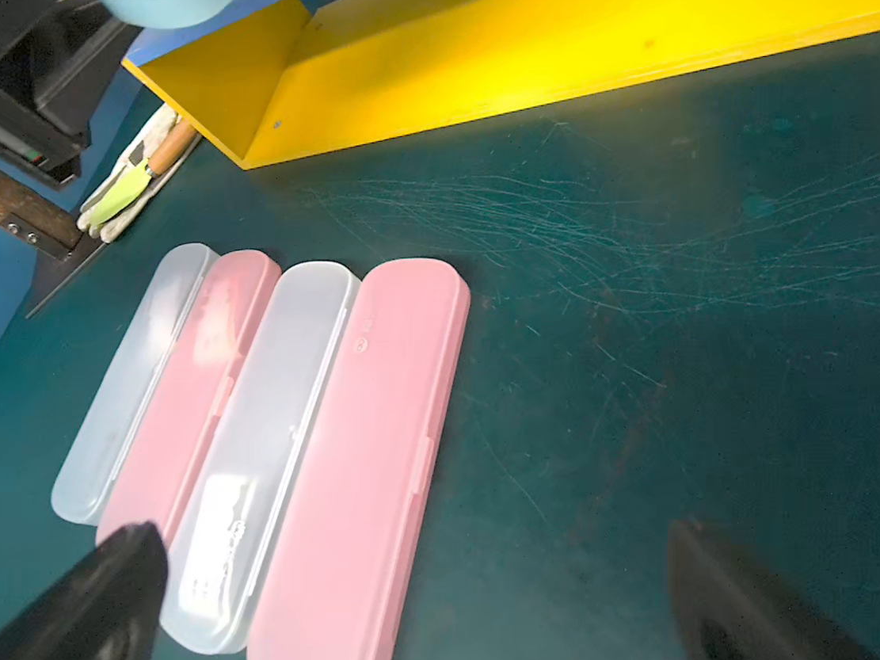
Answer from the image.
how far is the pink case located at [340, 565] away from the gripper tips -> 7.8 inches
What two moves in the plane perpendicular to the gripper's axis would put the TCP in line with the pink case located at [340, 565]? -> left by 1.4 inches, then down by 6.3 inches
